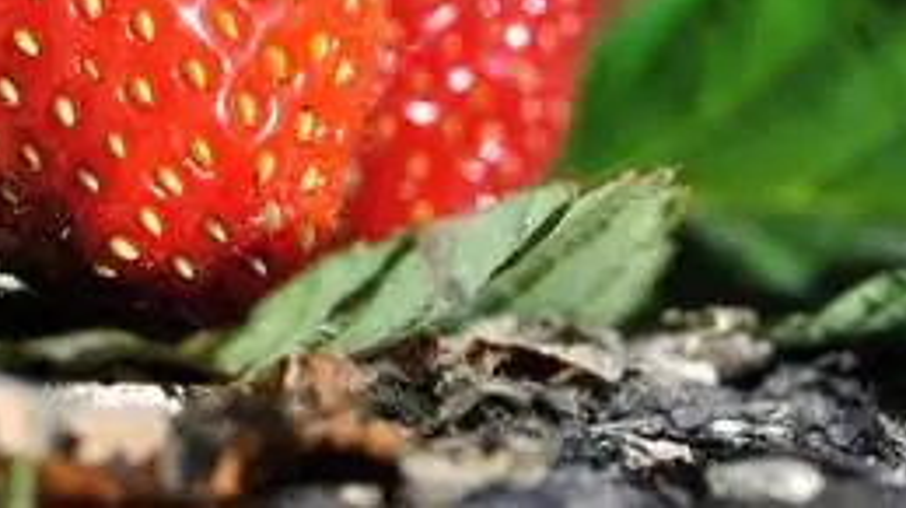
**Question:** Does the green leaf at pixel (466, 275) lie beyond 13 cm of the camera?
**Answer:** yes

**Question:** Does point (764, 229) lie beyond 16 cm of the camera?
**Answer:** yes

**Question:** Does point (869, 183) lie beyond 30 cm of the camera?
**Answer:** no

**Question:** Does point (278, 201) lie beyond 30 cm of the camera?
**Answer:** no

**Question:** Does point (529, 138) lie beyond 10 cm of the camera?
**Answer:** yes

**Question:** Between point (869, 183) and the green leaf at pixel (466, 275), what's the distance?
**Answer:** 51 mm

